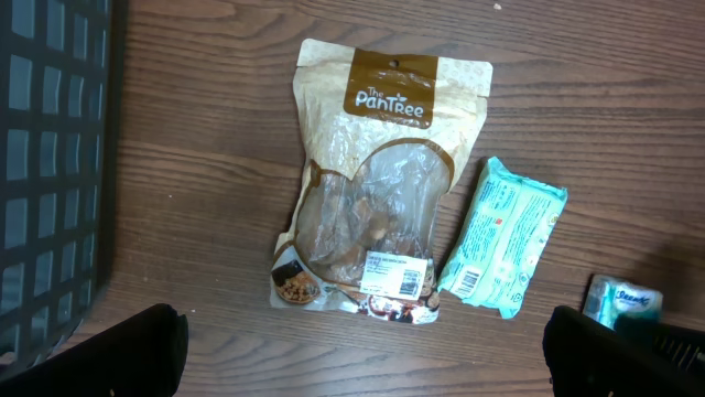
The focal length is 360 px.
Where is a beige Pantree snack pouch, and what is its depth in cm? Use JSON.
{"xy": [392, 108], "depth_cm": 28.0}
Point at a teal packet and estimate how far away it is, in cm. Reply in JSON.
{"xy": [518, 204], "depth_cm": 29.2}
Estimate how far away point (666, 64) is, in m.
0.312
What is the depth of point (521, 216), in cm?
29.5
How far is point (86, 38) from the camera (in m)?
0.226
